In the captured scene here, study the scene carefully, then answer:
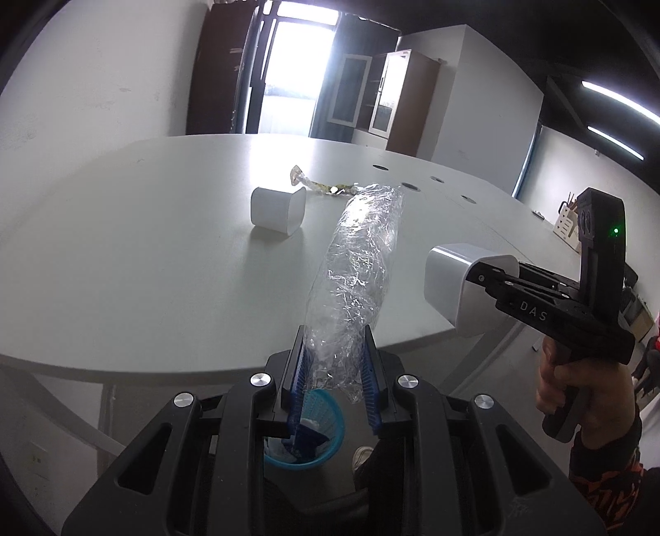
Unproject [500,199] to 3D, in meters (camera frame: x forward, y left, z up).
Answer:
(1.080, -0.875, 0.384)

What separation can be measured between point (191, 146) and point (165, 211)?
563 mm

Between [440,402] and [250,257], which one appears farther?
[250,257]

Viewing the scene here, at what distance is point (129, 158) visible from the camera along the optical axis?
1.864 feet

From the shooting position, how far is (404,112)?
6.985ft

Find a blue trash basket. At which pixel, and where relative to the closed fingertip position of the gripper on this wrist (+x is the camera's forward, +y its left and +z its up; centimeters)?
(325, 412), offset (53.4, 2.1, -37.6)

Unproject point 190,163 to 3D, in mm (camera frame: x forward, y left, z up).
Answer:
(561, 385, 296)

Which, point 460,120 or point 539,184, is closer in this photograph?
point 460,120

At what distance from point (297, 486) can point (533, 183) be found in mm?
5685

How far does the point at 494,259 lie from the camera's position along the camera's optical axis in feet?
0.53

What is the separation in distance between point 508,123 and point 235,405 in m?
3.44

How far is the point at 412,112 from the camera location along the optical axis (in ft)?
7.01

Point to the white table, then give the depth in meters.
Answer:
[123,268], 0.219 meters

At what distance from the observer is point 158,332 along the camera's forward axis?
176 mm

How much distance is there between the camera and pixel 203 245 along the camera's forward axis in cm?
28.7

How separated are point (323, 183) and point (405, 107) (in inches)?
88.69

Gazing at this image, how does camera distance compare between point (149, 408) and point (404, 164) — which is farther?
point (404, 164)

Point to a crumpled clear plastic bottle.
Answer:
(354, 268)

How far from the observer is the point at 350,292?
0.12m

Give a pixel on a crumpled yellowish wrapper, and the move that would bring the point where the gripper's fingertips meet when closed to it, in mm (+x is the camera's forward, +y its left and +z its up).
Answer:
[330,188], offset (393, 6, 216)

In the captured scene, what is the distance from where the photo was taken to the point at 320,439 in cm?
62.9
